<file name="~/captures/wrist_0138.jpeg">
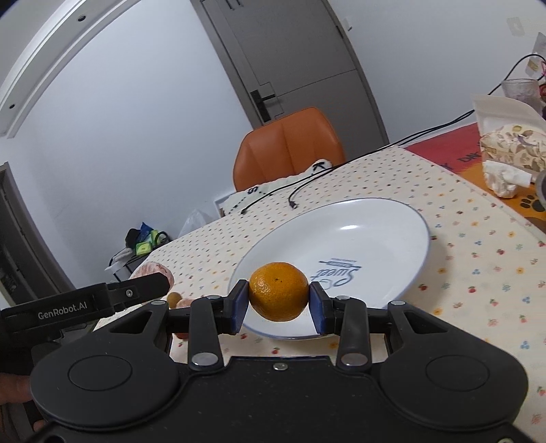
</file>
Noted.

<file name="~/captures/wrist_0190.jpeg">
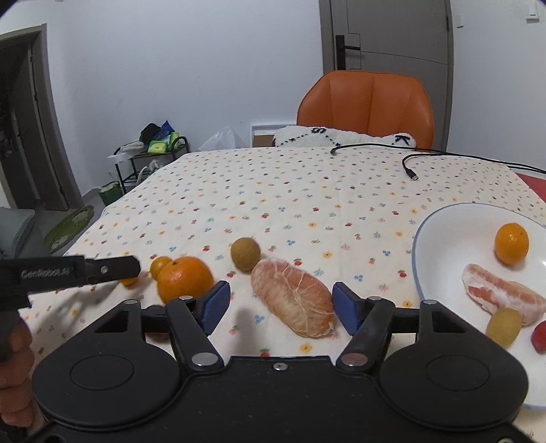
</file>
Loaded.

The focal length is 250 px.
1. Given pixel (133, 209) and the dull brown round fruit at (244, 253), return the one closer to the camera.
the dull brown round fruit at (244, 253)
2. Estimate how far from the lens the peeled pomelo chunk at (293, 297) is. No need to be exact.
approx. 162 millimeters
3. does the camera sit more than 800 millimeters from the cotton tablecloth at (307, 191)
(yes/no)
no
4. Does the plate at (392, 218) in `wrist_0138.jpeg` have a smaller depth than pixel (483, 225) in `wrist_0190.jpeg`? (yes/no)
no
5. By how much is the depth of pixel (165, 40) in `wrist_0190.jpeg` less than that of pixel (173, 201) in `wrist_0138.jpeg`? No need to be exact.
544 millimeters
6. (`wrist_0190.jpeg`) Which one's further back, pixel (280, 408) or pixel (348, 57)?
pixel (348, 57)
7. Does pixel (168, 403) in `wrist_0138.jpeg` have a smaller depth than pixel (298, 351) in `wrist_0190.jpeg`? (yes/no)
yes
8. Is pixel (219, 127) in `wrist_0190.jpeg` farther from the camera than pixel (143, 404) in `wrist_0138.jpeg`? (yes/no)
yes
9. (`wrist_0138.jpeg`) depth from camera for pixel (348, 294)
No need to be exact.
approx. 222 millimeters
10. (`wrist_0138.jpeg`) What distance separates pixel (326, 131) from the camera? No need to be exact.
approx. 829 millimeters
